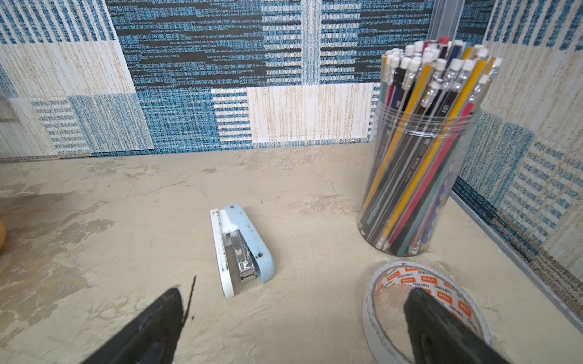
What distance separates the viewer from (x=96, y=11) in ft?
1.25

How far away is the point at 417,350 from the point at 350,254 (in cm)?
17.4

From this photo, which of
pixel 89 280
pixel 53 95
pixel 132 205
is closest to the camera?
pixel 89 280

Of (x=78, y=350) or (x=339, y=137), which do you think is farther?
(x=339, y=137)

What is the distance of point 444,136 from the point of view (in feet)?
0.59

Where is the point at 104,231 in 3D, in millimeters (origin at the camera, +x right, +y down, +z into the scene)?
(-239, 59, 302)

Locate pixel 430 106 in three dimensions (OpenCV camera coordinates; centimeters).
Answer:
(10.6, -5.4, 17.1)

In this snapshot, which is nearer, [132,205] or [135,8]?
[132,205]

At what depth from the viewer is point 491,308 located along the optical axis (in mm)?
210

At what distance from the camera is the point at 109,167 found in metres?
0.43

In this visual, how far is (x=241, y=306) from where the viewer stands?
0.22m

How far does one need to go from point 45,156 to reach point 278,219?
552mm

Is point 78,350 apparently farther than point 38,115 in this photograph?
No

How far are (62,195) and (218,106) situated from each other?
284mm

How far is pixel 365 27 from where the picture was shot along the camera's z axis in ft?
1.33

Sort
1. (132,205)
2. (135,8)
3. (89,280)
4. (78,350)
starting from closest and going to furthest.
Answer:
(78,350) → (89,280) → (132,205) → (135,8)

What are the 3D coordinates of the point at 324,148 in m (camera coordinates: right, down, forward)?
(0.067, -0.063, 0.458)

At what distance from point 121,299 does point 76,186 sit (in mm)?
263

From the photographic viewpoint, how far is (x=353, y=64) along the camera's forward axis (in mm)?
436

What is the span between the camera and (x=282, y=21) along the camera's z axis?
1.302 feet

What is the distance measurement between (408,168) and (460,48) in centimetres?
9.2

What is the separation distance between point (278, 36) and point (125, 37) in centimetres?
26.8

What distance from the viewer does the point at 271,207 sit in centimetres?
32.7
